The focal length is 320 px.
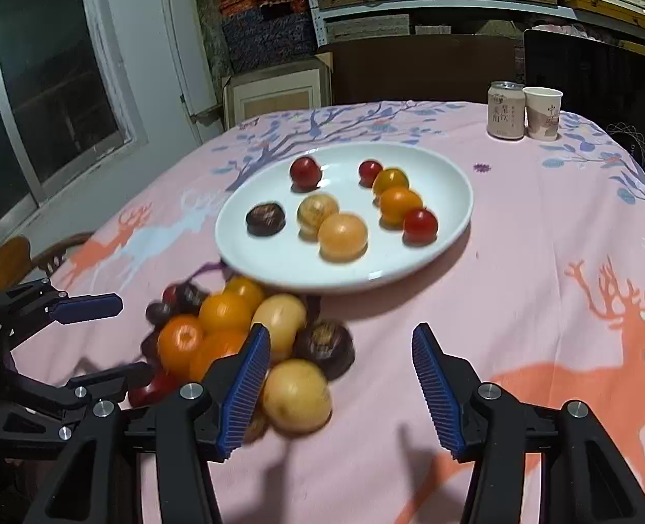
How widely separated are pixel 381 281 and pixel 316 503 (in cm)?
15.1

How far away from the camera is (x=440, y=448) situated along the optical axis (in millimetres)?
140

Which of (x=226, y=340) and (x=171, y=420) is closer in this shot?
(x=171, y=420)

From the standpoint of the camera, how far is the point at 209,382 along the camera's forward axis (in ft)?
0.28

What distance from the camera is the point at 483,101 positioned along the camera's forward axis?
42.74 inches

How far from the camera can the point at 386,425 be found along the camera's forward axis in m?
0.16

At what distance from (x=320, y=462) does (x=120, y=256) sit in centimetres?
36.6

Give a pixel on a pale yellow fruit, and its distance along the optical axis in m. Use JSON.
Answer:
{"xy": [296, 395], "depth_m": 0.158}

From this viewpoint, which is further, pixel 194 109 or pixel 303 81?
pixel 194 109

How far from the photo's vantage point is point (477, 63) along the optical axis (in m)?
1.00

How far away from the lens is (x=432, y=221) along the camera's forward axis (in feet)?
0.82

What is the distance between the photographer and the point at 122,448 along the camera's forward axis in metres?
0.06

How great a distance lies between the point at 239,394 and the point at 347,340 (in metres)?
0.12

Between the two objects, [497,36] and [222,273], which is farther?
[497,36]

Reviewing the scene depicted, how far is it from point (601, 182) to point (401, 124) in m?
0.36

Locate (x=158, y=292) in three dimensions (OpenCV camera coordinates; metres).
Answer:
(-0.171, 0.032, 0.298)

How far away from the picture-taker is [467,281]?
8.96 inches

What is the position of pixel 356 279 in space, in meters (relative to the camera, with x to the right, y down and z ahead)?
(0.023, 0.012, 0.209)
